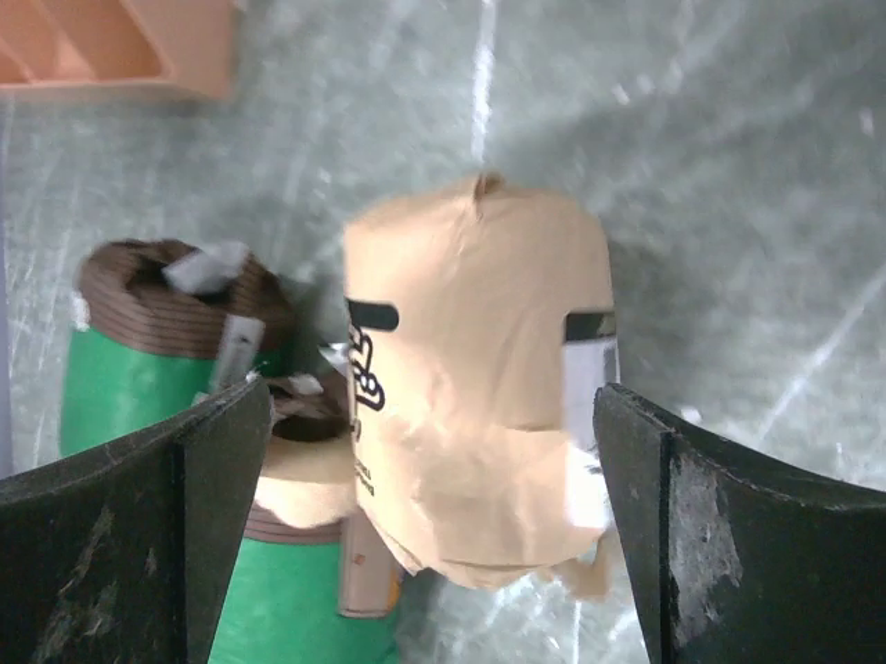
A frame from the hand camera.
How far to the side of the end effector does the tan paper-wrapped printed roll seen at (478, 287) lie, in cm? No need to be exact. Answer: Right 1 cm.
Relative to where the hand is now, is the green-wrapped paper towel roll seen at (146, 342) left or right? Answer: Left.
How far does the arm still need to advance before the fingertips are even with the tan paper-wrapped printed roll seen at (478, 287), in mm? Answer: ~36 mm.
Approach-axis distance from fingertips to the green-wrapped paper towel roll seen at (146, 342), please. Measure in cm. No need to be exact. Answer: ~8 cm.
